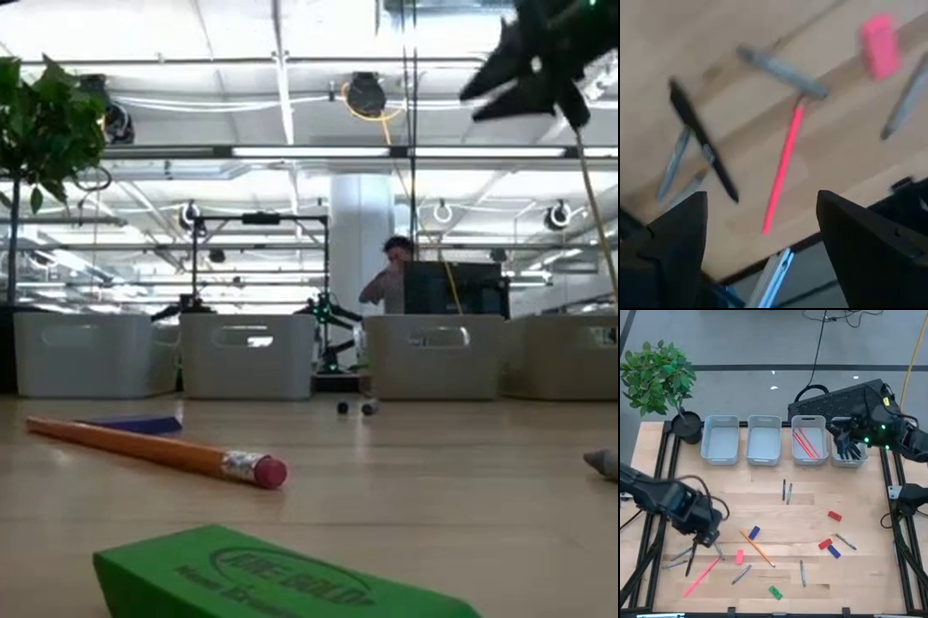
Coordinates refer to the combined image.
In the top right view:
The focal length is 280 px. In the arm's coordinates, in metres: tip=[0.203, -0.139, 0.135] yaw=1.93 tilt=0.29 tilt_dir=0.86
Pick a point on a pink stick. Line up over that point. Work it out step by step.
Pink stick: at (783, 163)
Where the gripper would land: (726, 82)
Error right in the picture: about 0.055 m
Error up in the picture: about -0.086 m
Picture right, in the arm's axes = (cos(yaw), sin(yaw)) = (cos(1.93), sin(1.93)) = (-0.352, 0.936)
Picture up, in the arm's axes = (-sin(yaw), cos(yaw)) = (-0.936, -0.352)
Move = error right * picture right + error up * picture up = 0.055 * (-0.352, 0.936) + (-0.086) * (-0.936, -0.352) = (0.061, 0.082) m
Goal = tip + move = (0.203, -0.139) + (0.061, 0.082) = (0.264, -0.057) m
Distance to move = sqrt(0.061^2 + 0.082^2) = 0.102 m
Lined up before the move (within 0.02 m)? 0.102 >= 0.02, so no
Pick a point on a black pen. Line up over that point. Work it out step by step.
Black pen: at (703, 147)
Where the gripper would land: (726, 82)
Error right in the picture: about -0.023 m
Error up in the picture: about -0.061 m
Picture right, in the arm's axes = (cos(yaw), sin(yaw)) = (cos(1.93), sin(1.93)) = (-0.352, 0.936)
Picture up, in the arm's axes = (-sin(yaw), cos(yaw)) = (-0.936, -0.352)
Move = error right * picture right + error up * picture up = -0.023 * (-0.352, 0.936) + (-0.061) * (-0.936, -0.352) = (0.065, 0.000) m
Goal = tip + move = (0.203, -0.139) + (0.065, 0.000) = (0.268, -0.139) m
Distance to move = sqrt(0.065^2 + 0.000^2) = 0.065 m
Lined up before the move (within 0.02 m)? 0.065 >= 0.02, so no
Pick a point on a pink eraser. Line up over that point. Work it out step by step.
Pink eraser: at (879, 45)
Where the gripper would land: (726, 82)
Error right in the picture: about 0.126 m
Error up in the picture: about 0.025 m
Picture right, in the arm's axes = (cos(yaw), sin(yaw)) = (cos(1.93), sin(1.93)) = (-0.352, 0.936)
Picture up, in the arm's axes = (-sin(yaw), cos(yaw)) = (-0.936, -0.352)
Move = error right * picture right + error up * picture up = 0.126 * (-0.352, 0.936) + 0.025 * (-0.936, -0.352) = (-0.068, 0.109) m
Goal = tip + move = (0.203, -0.139) + (-0.068, 0.109) = (0.135, -0.030) m
Distance to move = sqrt((-0.068)^2 + 0.109^2) = 0.128 m
Lined up before the move (within 0.02 m)? 0.128 >= 0.02, so no
